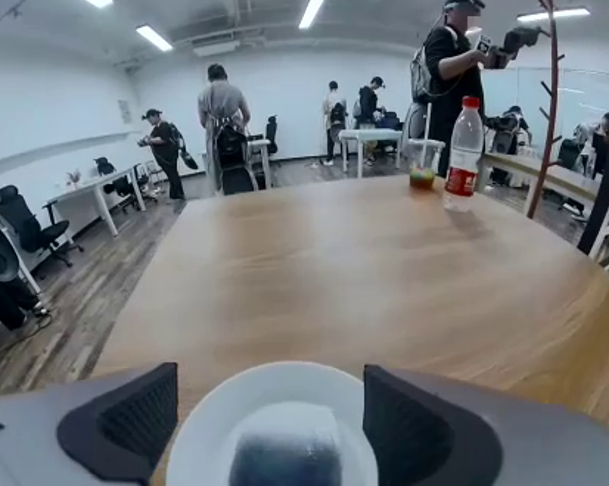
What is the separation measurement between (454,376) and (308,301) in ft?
0.519

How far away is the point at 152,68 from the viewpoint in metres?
3.961

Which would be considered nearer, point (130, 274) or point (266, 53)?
point (130, 274)

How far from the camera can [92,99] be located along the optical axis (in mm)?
2711

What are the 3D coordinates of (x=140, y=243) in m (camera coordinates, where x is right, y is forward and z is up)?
(-1.844, 2.121, 0.018)

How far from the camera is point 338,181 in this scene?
670 mm

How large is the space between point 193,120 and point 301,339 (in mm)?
6335

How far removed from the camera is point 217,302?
24.3cm

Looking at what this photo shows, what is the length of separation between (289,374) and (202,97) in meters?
2.407

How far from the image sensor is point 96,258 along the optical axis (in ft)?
6.155

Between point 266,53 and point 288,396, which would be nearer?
point 288,396

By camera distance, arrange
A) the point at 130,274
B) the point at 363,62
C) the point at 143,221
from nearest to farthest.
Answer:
the point at 130,274
the point at 143,221
the point at 363,62

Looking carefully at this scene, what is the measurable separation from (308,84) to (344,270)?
6.277m

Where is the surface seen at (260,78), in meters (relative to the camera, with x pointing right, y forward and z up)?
(-0.935, 4.785, 4.050)

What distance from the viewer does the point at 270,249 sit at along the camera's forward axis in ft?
1.131

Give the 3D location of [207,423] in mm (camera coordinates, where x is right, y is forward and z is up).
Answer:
(-64, 120, -129)

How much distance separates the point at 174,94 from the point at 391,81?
5573 millimetres

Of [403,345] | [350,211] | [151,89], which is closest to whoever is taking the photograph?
[403,345]

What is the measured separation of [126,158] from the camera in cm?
385.4

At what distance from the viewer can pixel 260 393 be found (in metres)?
0.145

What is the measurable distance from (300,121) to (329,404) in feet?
20.753

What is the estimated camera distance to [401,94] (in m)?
5.499

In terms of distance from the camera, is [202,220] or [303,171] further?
[303,171]
